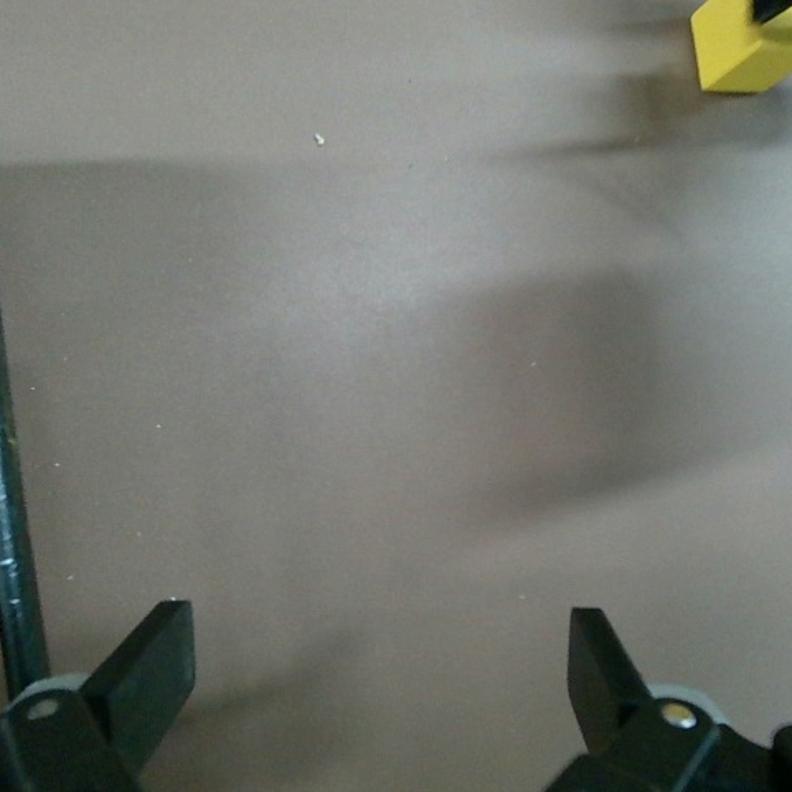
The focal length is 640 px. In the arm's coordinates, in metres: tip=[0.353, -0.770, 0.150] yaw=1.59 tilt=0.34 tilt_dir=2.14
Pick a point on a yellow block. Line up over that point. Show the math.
Yellow block: at (744, 56)
Spot straight below the gripper: (310, 559)
Offset right in the picture ≈ 0.241 m
Offset up in the picture ≈ 0.273 m
Picture right, in the arm's axes = (cos(yaw), sin(yaw)) = (cos(1.59), sin(1.59)) = (-0.019, 1.000)
Picture up, in the arm's axes = (-sin(yaw), cos(yaw)) = (-1.000, -0.019)
Move = offset right × picture right + offset up × picture up = 0.241 × (-0.019, 1.000) + 0.273 × (-1.000, -0.019) = (-0.278, 0.236) m
Target = tip + move = (0.353, -0.770) + (-0.278, 0.236) = (0.075, -0.534) m
Distance to move = √((-0.278)² + 0.236²) = 0.365 m
Already lined up (within 0.02 m)? 0.365 ≥ 0.02, so no
